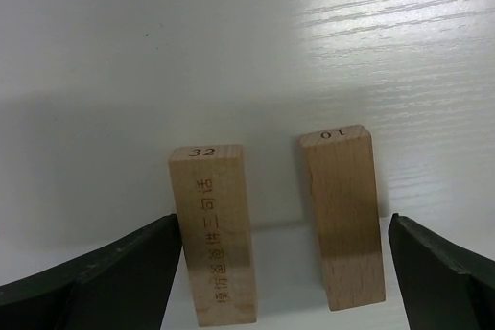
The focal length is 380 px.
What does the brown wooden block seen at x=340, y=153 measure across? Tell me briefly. Approximately 2.3 cm.
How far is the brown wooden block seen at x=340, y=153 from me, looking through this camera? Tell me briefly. Looks like 13.1 cm.
